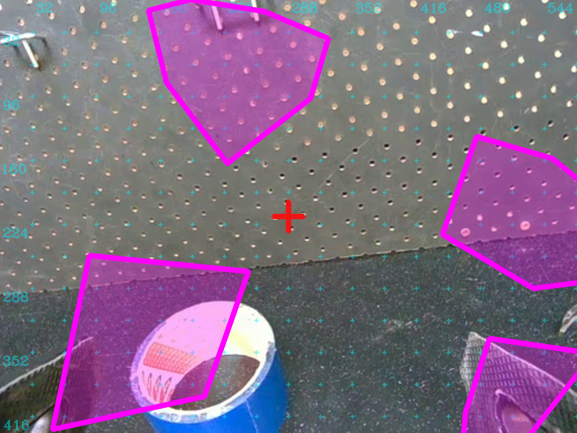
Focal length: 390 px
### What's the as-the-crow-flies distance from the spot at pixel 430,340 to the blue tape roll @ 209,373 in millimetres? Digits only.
158

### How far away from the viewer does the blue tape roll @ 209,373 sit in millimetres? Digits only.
278

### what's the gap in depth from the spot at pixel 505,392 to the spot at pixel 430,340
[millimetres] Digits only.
193

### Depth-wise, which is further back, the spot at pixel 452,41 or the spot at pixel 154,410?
spot at pixel 452,41

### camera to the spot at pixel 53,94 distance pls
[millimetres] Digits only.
321

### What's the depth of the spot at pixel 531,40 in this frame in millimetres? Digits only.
282

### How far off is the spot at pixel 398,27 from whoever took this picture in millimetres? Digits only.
283

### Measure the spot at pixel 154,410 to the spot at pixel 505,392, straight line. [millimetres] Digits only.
185

